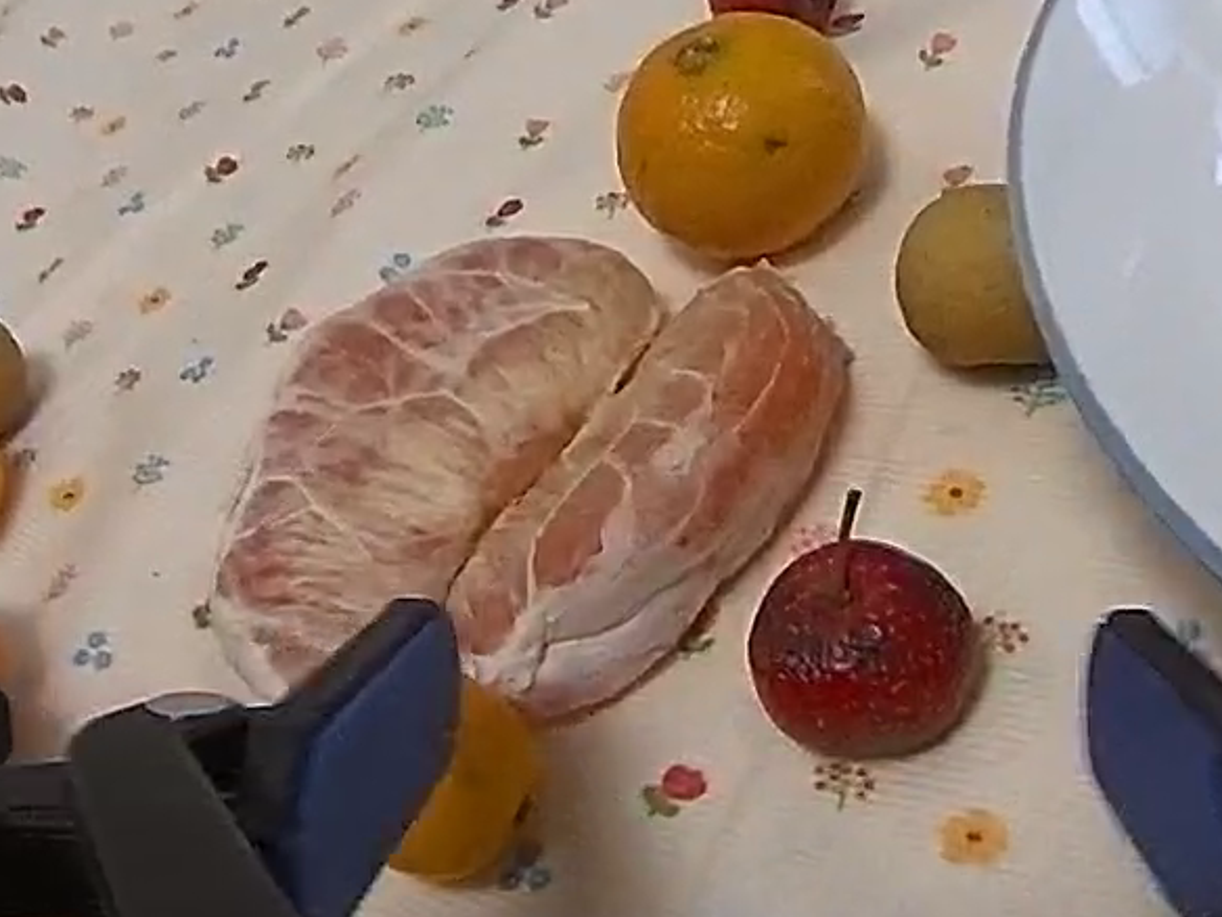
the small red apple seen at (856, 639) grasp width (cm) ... 2.7
